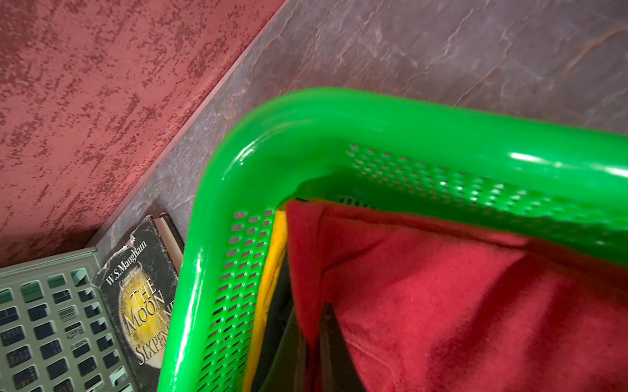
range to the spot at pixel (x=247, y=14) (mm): 220
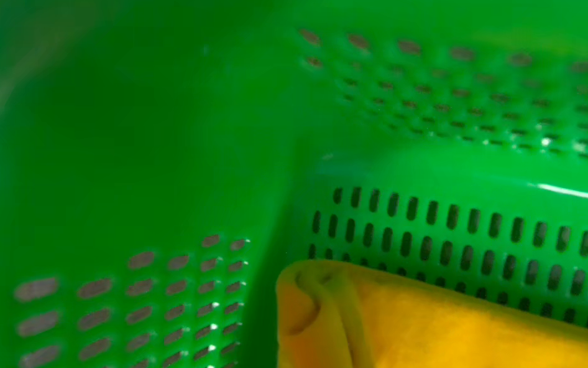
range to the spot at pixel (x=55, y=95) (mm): 73
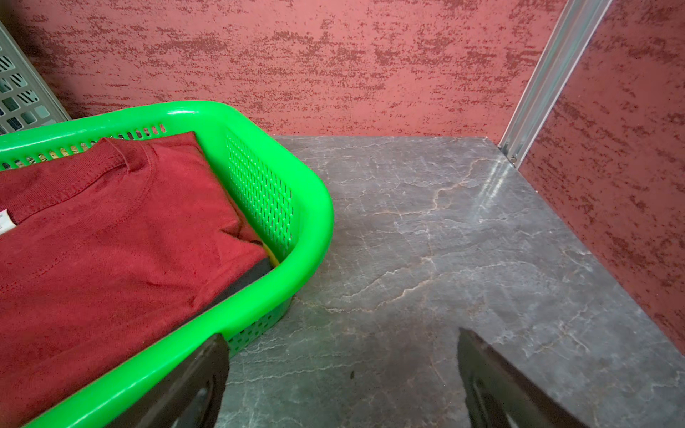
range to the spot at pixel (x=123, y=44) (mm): 368
